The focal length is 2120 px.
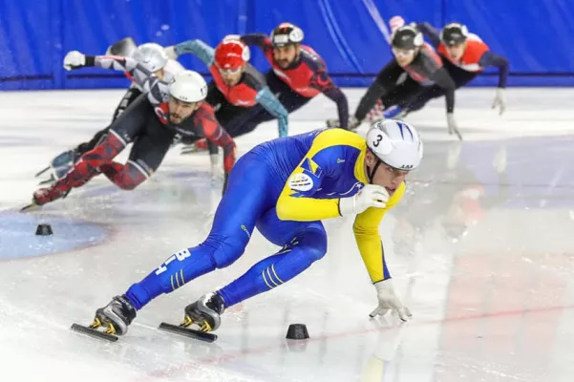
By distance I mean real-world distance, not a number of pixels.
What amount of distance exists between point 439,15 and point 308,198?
73.3 ft

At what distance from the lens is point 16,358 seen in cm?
721

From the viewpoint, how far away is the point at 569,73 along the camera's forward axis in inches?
1210

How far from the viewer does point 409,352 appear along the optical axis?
7602mm

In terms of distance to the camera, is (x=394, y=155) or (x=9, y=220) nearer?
(x=394, y=155)

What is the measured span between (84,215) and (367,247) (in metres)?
4.94

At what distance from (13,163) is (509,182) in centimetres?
391

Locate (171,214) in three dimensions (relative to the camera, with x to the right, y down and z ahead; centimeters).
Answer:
(-71, 14, 1309)

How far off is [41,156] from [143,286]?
9845 millimetres

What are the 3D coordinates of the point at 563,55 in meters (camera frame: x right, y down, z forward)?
(3.97, -1.94, 30.36)

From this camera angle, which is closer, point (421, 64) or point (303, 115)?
point (421, 64)

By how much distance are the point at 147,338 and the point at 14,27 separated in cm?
1977

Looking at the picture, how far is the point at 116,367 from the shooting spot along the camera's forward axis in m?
7.07

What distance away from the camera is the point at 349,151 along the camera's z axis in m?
7.88

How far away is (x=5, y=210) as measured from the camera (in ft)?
42.9

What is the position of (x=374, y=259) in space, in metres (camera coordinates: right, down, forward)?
(0.34, 0.27, 8.25)

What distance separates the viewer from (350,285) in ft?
31.7

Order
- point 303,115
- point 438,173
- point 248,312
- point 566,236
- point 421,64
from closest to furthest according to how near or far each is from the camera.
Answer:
point 248,312 → point 566,236 → point 438,173 → point 421,64 → point 303,115

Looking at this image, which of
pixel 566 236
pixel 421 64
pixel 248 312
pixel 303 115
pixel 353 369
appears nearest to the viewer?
pixel 353 369

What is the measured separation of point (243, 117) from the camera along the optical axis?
683 inches

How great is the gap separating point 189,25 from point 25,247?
18.4 metres

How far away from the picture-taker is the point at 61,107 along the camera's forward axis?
2478 cm

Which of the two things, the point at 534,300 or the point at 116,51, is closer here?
the point at 534,300
